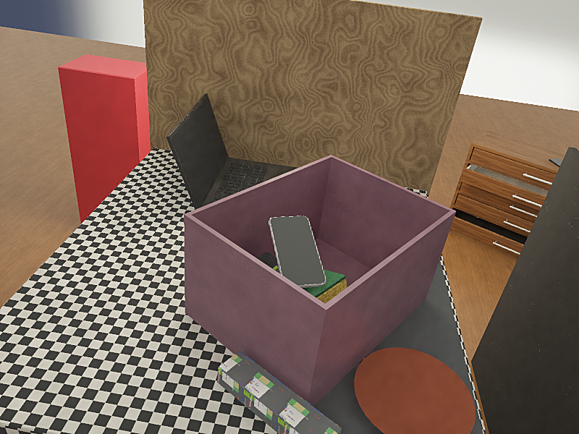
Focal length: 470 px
I'd like the distance from the camera to the spot at <44, 247>. Use cm. Number only.

209.9

What's the spatial distance between the plate located at <412, 393> and the laptop located at <213, 159>? Use cm. Number only.

82.1

Tell me the distance from the camera to the phone located at <297, 251>. Use cm. Number only.

85.0

How much distance separates the camera from the plate located at <412, 393>? Use cm. Number only.

79.1

What's the 3D distance the phone located at <297, 251> to the spot at <428, 262>? Use cm. Number only.

25.8

Does the spot at <428, 262> sit beyond the 200 cm mark from the camera?

No

